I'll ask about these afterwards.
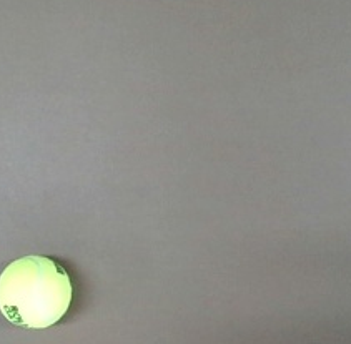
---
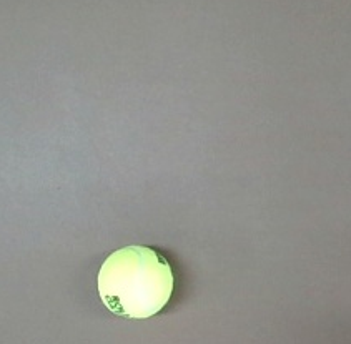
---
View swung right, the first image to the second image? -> no
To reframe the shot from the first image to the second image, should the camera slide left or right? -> left
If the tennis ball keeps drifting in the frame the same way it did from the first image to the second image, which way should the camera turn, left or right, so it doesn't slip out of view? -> right
